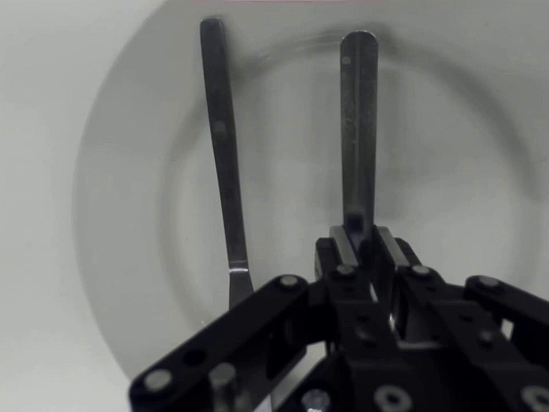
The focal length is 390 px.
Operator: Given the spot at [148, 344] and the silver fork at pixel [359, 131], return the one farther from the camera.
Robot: spot at [148, 344]
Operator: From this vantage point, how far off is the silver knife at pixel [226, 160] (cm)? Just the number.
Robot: 17.9
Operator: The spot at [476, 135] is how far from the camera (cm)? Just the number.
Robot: 17.2
